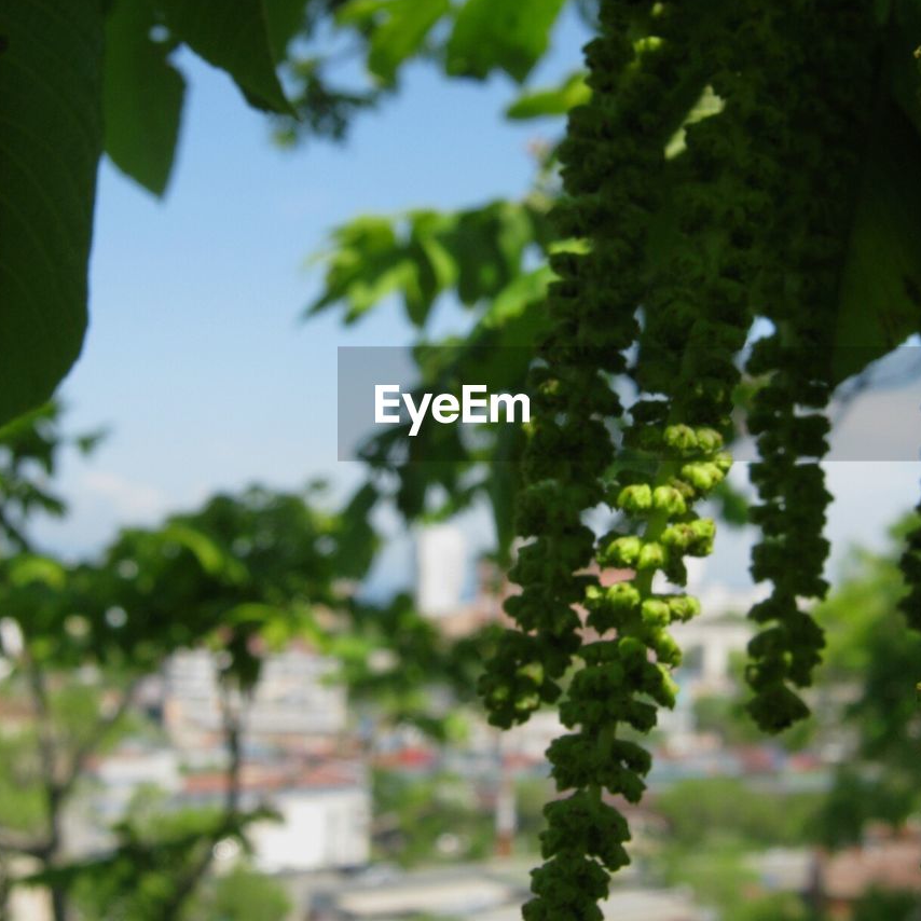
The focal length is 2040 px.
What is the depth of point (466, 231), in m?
0.995
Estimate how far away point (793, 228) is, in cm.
63.0
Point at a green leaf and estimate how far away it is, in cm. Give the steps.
Pixel: (884, 248)
Edge pixels: (856, 372), (904, 115)
Size in pixels = sqrt((904 - 856)^2 + (372 - 115)^2) = 261 px
True size ≈ 8.3 cm
Distance = focal length * true size / size in pixels = 2040 * 8.3 / 261 = 64.9 cm
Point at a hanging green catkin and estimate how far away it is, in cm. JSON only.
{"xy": [587, 328], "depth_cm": 61.2}
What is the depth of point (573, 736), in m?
0.599
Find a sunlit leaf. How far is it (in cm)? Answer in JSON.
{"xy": [140, 93], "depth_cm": 70.3}
